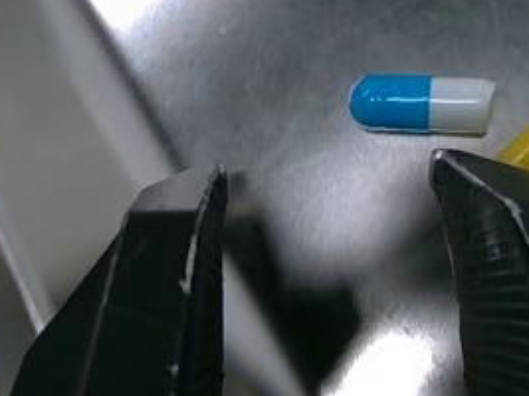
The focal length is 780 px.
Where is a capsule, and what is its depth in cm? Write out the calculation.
Location: (387, 101)
Endpoints: (349, 101), (492, 107)
Span in the image = sqrt((492 - 349)^2 + (107 - 101)^2) = 143 px
Real span: about 1.9 cm
Depth = focal length * real span / span in the image = 780 * 1.9 / 143 = 10.4 cm
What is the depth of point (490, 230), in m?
0.079
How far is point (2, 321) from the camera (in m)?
0.090
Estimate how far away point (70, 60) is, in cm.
11.8
